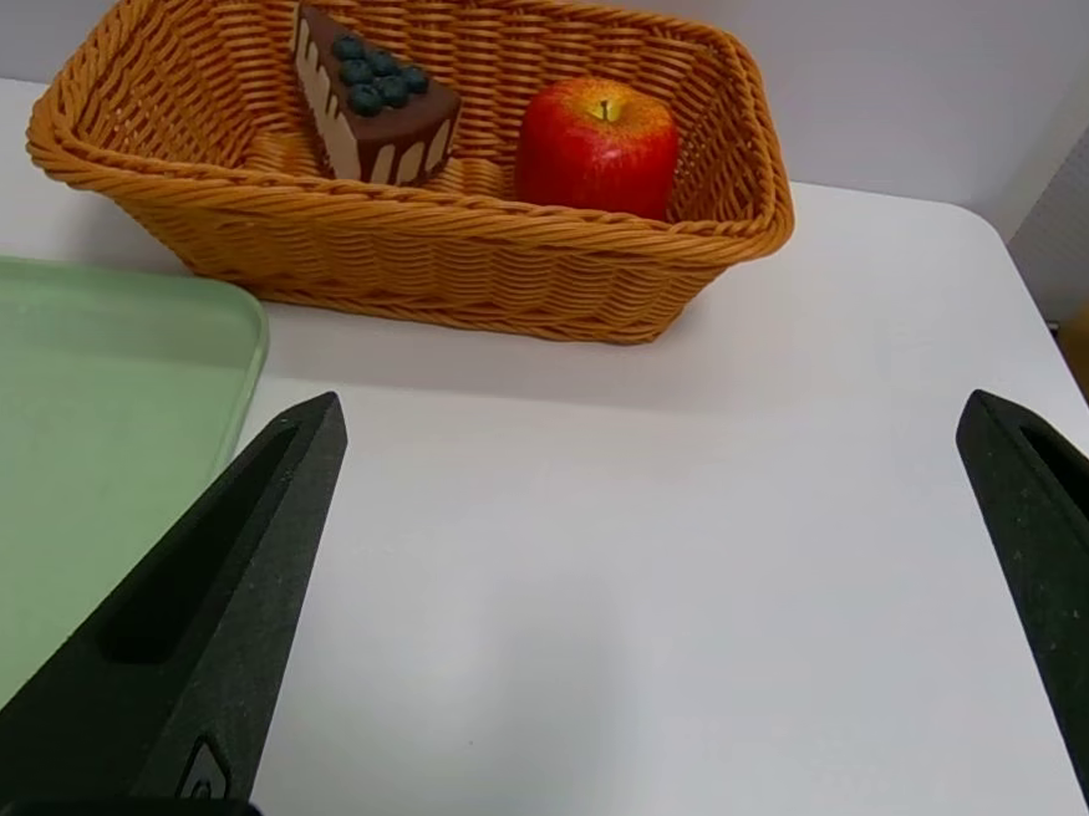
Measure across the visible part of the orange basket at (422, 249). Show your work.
Physical span ≈ 29.5 cm
Edges: (34, 108), (791, 197)
Apparent span = √((791 − 34)² + (197 − 108)²) = 762 px
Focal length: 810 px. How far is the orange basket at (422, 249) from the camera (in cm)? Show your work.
Depth = focal length × physical span ÷ apparent span = 810 × 29.5 ÷ 762 = 31.4 cm
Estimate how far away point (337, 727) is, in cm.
25.9
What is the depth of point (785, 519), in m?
0.344
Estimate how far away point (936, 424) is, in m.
0.396
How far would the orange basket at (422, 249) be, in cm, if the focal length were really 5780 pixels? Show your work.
Depth = focal length × physical span ÷ apparent span = 5780 × 29.5 ÷ 762 = 223.8 cm
